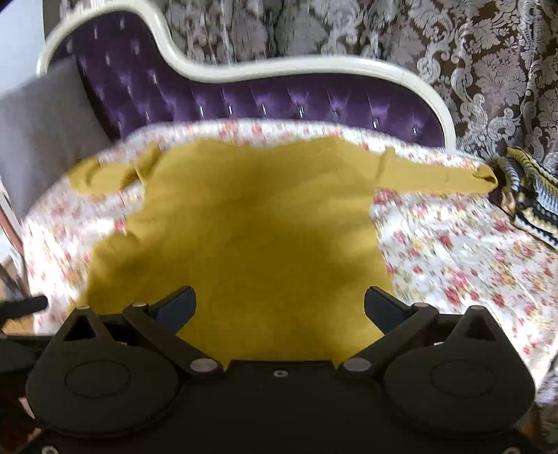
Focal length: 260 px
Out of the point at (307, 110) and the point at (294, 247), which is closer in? point at (294, 247)
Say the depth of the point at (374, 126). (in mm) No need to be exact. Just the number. 557
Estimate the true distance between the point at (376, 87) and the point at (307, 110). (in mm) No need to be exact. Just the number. 177
